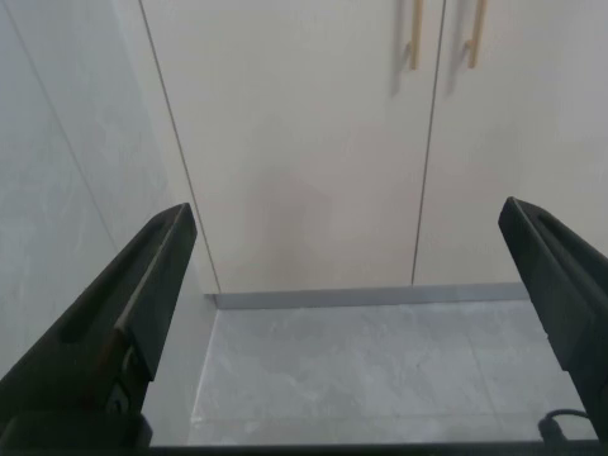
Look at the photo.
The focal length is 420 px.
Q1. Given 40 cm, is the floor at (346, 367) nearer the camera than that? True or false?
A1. false

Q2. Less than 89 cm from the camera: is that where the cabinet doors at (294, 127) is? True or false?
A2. true

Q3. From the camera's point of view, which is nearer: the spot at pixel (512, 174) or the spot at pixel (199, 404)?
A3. The spot at pixel (512, 174) is nearer the lens.

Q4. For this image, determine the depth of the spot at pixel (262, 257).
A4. That's 74.0 cm.

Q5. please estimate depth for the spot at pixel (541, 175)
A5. Roughly 63.6 cm.

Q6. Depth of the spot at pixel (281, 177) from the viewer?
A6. Roughly 64.2 cm.

